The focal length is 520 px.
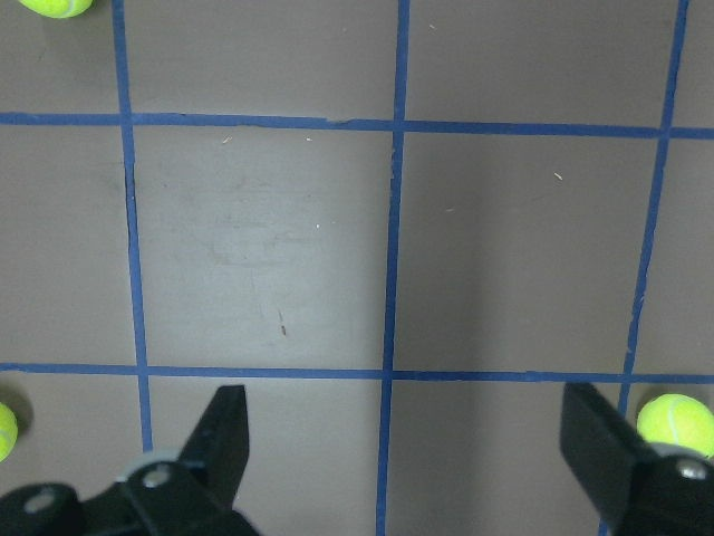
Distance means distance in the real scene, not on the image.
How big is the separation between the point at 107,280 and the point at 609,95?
481 mm

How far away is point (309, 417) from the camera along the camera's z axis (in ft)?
1.699

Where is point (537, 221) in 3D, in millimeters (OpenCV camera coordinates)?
(157, -41, 478)

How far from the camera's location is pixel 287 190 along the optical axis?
0.467m

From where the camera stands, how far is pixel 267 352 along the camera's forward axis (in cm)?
50.2

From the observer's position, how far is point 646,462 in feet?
0.347

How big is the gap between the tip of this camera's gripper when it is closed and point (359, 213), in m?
0.326

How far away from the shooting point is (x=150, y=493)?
9.4 centimetres

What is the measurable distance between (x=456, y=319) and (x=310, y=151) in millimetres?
207

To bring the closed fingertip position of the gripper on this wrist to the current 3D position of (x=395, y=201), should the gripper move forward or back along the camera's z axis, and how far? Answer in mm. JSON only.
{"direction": "forward", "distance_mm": 312}

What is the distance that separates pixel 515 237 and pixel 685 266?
0.543 feet

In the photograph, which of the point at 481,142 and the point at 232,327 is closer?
the point at 481,142

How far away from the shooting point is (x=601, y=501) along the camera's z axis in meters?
0.119

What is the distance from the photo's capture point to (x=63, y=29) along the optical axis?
0.434 metres

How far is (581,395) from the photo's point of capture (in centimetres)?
13.3

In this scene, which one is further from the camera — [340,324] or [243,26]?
[340,324]

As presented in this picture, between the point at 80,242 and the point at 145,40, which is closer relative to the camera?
the point at 145,40

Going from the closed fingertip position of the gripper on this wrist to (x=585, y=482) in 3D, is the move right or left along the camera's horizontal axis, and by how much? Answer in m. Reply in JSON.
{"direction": "right", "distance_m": 0.043}

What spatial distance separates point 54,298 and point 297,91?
0.973 feet

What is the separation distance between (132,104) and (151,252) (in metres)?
0.130

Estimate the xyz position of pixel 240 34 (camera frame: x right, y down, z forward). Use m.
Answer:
(-0.105, -0.195, 0.437)

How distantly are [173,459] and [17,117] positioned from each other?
45.9cm

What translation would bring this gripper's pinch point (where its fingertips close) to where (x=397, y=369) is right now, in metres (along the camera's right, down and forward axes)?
(0.019, 0.061, 0.349)

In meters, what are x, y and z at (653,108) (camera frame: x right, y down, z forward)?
(0.252, -0.138, 0.457)

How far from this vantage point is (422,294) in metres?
0.491
